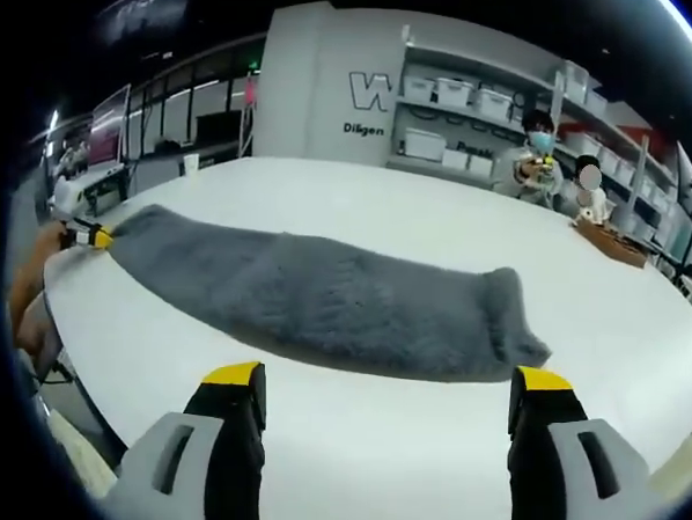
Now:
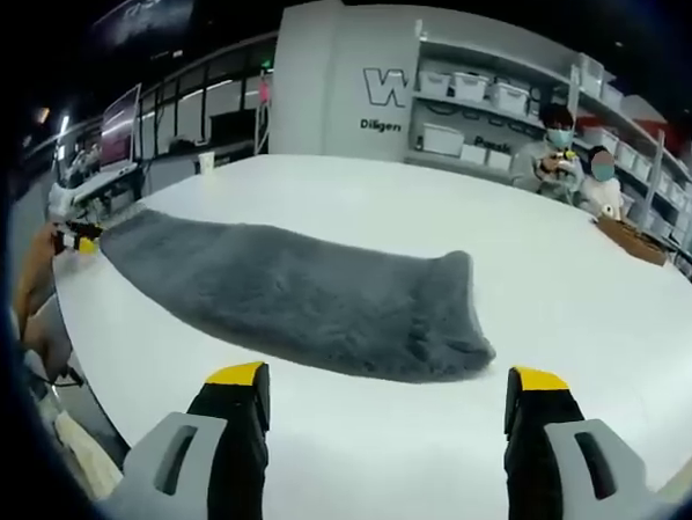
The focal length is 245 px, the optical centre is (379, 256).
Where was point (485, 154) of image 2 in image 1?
[467, 159]
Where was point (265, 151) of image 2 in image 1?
[249, 153]
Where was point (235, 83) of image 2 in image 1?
[222, 84]
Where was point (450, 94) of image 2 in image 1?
[434, 99]
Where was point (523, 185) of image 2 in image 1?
[505, 191]
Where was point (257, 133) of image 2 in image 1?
[241, 135]
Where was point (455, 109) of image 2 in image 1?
[438, 114]
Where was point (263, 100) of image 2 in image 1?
[248, 101]
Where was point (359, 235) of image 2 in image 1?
[335, 238]
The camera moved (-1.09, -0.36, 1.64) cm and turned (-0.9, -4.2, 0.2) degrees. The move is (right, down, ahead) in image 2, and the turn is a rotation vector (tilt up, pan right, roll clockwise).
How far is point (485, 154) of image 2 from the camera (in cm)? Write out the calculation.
In image 1: (467, 159)
Lens distortion: too large to triangulate
Depth by eye ≈ 204.0 cm
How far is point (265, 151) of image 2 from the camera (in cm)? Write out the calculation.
In image 1: (249, 153)
Lens distortion: too large to triangulate
Depth by eye ≈ 253.4 cm
